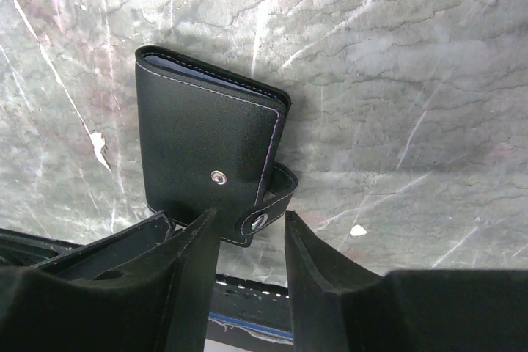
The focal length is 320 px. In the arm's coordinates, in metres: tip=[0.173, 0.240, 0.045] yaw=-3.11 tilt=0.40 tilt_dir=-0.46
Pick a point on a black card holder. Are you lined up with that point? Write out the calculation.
Black card holder: pixel (213, 114)
Spot straight below the gripper: (252, 211)
Error right in the picture ~ -0.024 m
Error up in the picture ~ 0.040 m
Picture right, in the arm's axes = (cos(yaw), sin(yaw)) = (cos(-3.11), sin(-3.11)) = (-1.000, -0.032)
Picture up, in the arm's axes = (-sin(yaw), cos(yaw)) = (0.032, -1.000)
Move = error right * picture right + error up * picture up = -0.024 * (-1.000, -0.032) + 0.040 * (0.032, -1.000) = (0.025, -0.039) m
New position = tip + move = (0.173, 0.240) + (0.025, -0.039) = (0.198, 0.201) m
Distance to move = sqrt(0.025**2 + (-0.039)**2) = 0.046 m
Lined up (within 0.02 m)? 0.046 >= 0.02, so no
